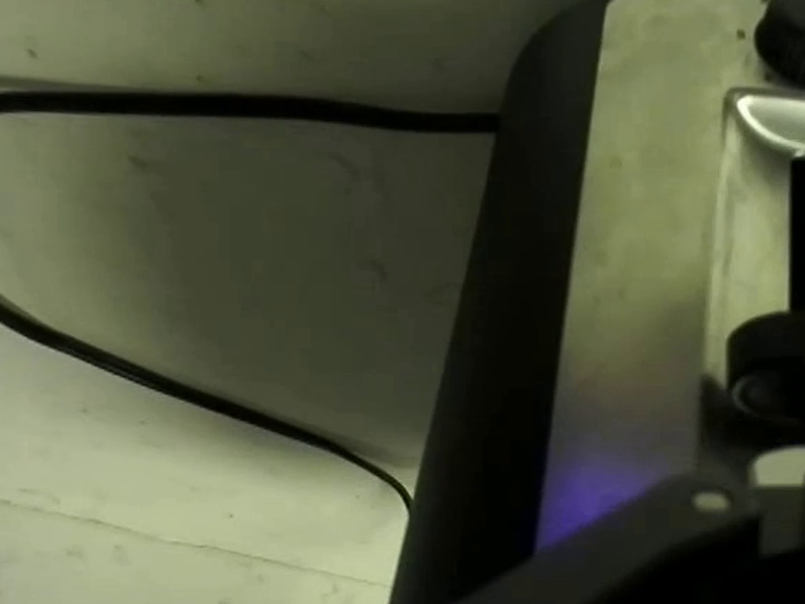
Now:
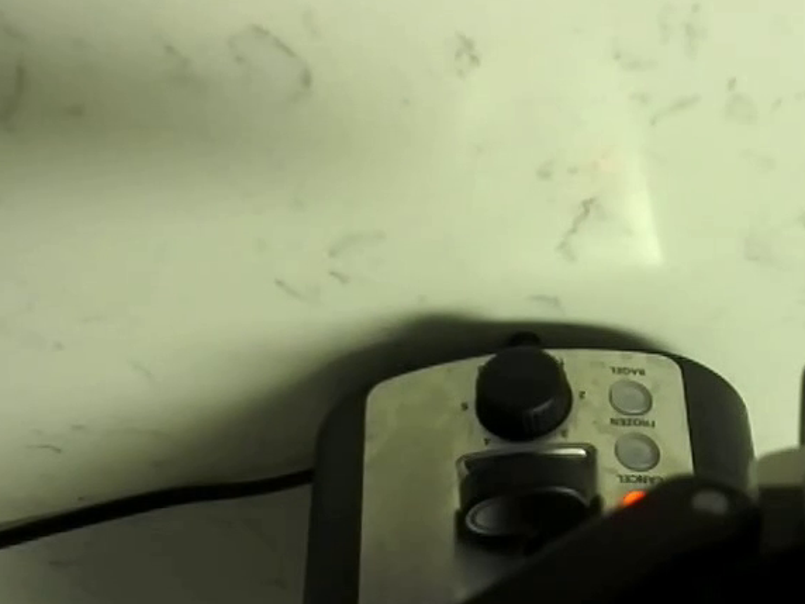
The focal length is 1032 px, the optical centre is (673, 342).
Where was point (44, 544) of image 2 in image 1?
[133, 129]
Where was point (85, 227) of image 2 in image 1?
out of view
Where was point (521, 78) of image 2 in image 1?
out of view
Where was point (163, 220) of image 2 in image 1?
out of view
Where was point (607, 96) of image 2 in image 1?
out of view
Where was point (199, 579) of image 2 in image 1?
[290, 236]
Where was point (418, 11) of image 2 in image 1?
out of view
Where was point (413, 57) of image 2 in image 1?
out of view
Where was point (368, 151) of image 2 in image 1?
out of view
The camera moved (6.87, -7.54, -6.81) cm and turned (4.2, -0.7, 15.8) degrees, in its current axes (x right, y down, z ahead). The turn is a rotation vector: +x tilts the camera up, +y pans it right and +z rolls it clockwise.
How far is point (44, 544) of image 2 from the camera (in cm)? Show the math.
Match in image 1: (133, 129)
Lens distortion: small
Corrected for the turn = (133, 129) rotated by (-4.2, 0.7, -15.8) degrees = (126, 357)
Disparity in y = 357 − 544 = -187 px
Pixels from centre = 357 − 342 = 15 px
Depth = (focal length × move down − pixels from centre × move ahead) / disparity = (1032 × (-7.54) − 15 × (-6.81)) / (-187) = (-7781.28 − (-102.15)) / (-187) = -7679.13 / (-187) = 41.1 cm
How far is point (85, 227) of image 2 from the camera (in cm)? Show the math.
Match in image 1: out of view, so can't triangulate
Depth by eye ≈ 29.3 cm
